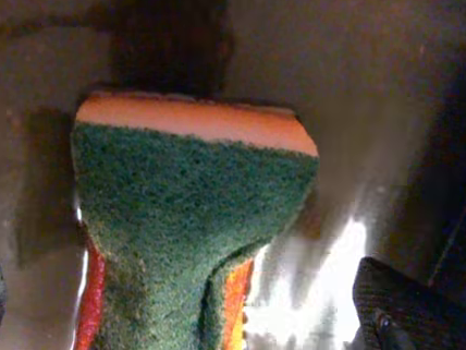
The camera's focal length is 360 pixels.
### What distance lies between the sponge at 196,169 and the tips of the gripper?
Approximately 3.6 cm

